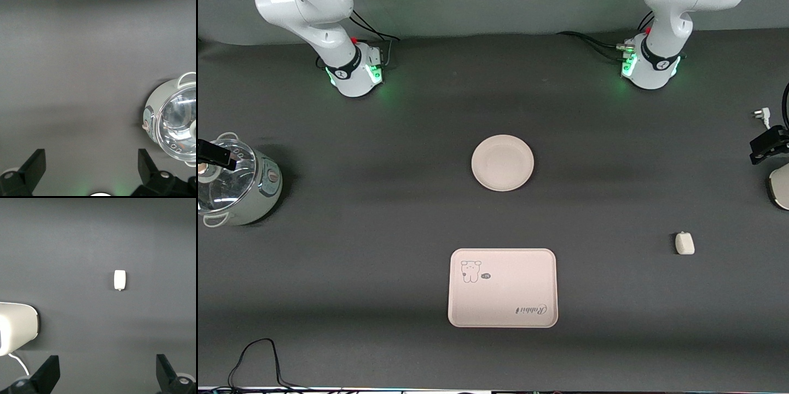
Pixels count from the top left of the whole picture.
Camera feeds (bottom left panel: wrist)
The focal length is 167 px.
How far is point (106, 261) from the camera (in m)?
0.572
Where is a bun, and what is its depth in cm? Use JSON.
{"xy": [120, 279], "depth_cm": 54.4}
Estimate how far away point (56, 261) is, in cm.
58.0
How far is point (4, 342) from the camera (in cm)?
45.9
